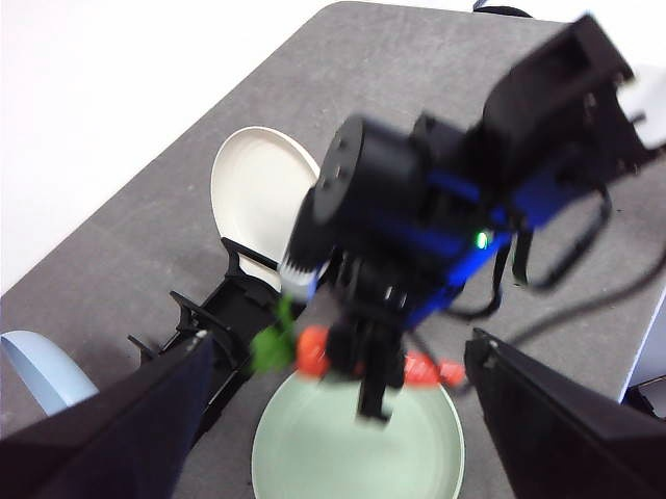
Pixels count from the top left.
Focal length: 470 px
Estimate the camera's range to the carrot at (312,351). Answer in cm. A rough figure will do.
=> 32 cm
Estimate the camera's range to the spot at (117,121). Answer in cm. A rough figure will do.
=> 78 cm
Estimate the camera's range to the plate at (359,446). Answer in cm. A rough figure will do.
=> 45 cm
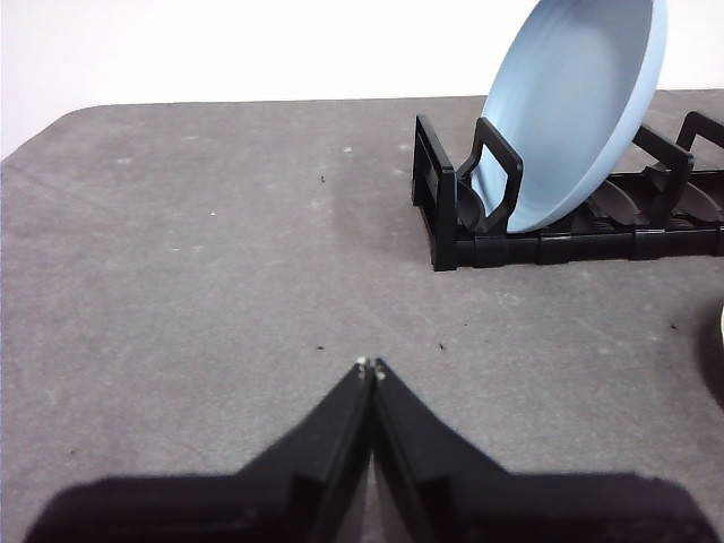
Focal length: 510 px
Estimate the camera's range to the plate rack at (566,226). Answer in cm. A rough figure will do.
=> 37 cm
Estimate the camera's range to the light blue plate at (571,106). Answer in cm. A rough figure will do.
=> 37 cm
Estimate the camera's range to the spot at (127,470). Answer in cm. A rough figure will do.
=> 24 cm
